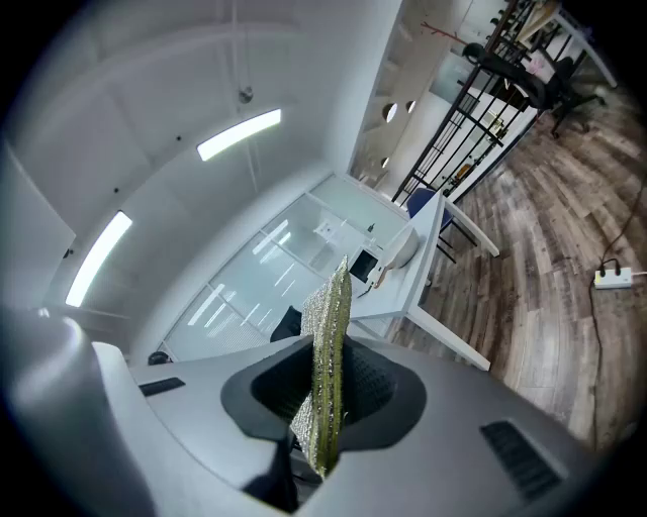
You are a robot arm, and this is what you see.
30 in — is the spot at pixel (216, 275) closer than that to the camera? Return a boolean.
false
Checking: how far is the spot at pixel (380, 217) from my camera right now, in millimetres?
2741 mm
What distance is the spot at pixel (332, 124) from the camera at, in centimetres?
235 cm
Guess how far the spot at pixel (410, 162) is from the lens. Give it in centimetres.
376 cm
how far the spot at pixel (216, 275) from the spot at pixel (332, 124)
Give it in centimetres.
326 cm
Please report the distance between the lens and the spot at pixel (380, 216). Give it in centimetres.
275 cm
